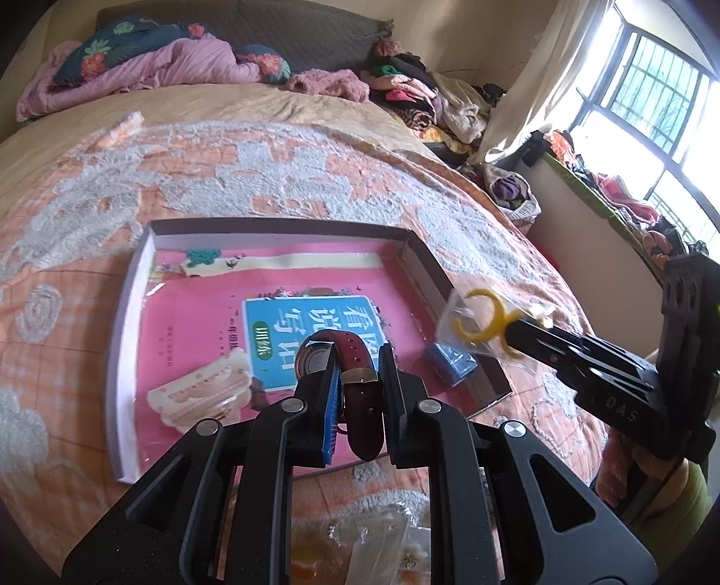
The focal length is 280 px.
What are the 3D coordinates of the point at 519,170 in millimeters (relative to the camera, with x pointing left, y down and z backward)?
(-1126, -815, -1593)

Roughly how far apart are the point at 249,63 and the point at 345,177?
109.3 cm

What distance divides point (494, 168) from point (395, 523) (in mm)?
1761

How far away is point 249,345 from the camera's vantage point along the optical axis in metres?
0.200

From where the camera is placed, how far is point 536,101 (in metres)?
1.132

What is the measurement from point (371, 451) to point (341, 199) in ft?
1.242

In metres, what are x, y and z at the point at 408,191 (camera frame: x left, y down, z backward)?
(-0.098, -0.188, -0.520)

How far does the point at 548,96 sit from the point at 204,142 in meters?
1.798

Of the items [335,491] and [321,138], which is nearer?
[335,491]

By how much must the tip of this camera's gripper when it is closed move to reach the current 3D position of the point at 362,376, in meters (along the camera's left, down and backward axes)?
(-0.002, 0.000, 0.027)

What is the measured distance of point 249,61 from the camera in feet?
3.015

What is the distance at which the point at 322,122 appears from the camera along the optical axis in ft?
2.368

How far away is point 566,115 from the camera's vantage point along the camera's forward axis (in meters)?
1.248

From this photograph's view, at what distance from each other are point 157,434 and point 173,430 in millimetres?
13

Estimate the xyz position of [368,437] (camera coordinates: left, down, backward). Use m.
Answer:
(-0.003, 0.053, -0.088)

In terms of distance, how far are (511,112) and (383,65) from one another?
0.858 metres

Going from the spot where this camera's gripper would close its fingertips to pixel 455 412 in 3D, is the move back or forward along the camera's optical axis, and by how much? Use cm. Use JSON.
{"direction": "back", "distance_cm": 5.8}

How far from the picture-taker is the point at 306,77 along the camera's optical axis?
103.9 cm

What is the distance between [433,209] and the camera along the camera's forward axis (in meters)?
0.509

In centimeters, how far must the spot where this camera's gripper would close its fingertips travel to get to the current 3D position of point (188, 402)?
10.8

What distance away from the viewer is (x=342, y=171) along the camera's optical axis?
494 mm

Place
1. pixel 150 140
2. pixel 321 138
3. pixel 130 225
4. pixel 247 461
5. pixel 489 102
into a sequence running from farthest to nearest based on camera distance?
pixel 489 102, pixel 321 138, pixel 150 140, pixel 130 225, pixel 247 461

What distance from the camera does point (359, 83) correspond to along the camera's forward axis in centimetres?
111.9

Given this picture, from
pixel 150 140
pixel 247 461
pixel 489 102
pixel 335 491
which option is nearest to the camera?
pixel 247 461

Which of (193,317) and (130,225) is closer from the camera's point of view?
(193,317)

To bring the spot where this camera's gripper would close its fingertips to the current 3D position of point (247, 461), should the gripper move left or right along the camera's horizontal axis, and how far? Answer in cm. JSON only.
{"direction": "left", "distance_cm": 2.7}

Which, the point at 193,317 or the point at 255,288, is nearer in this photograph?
the point at 193,317
